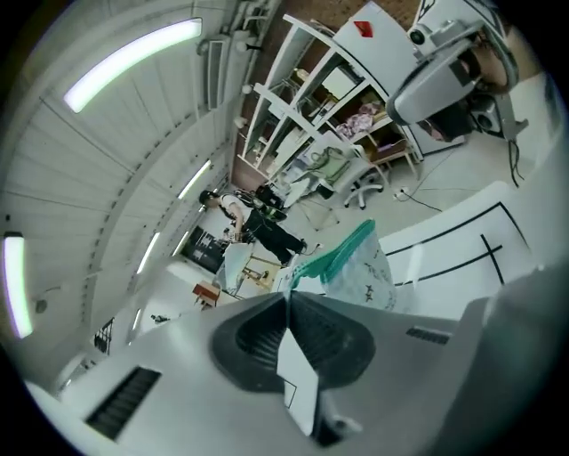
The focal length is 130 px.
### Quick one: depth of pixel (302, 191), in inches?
approx. 60.8 in

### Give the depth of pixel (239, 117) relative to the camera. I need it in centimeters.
approx. 200.1 cm

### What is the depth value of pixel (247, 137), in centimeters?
approx. 227.5 cm

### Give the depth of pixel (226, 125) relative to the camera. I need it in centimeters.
approx. 294.6 cm

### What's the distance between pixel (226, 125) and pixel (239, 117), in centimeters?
approx. 141.0 cm

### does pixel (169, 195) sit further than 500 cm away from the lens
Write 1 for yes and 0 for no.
0

